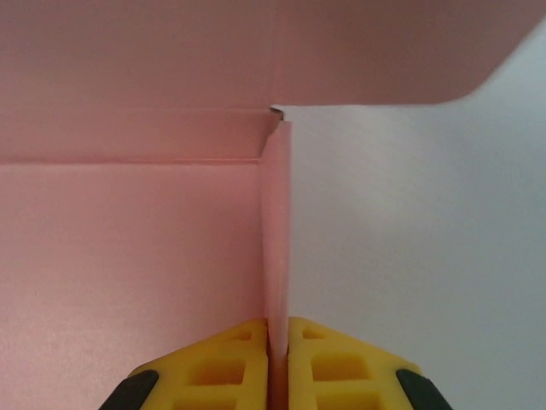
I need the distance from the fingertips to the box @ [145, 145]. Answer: roughly 0.070 metres
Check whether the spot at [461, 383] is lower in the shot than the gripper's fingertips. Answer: yes
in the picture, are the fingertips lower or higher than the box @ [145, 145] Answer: lower
